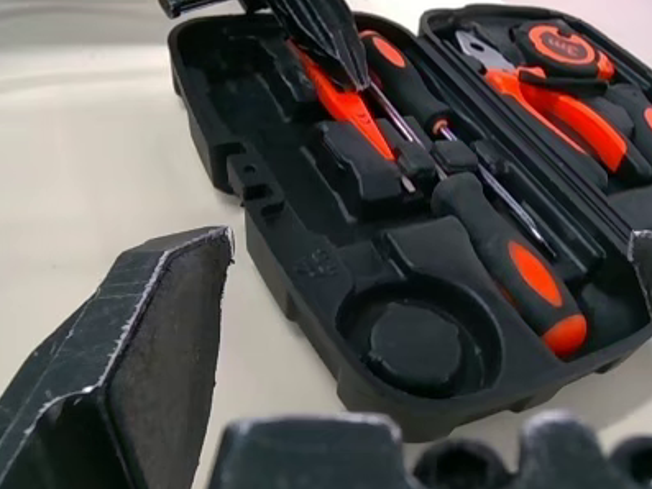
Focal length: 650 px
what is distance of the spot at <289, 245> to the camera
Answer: Depth: 0.243 metres.
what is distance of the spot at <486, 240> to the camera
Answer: Depth: 0.261 metres.
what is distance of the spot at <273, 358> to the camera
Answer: Depth: 0.230 metres.
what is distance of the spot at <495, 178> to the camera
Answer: Depth: 0.303 metres.
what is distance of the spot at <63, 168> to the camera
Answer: Depth: 0.281 metres.
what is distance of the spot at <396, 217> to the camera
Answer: Depth: 0.284 metres.
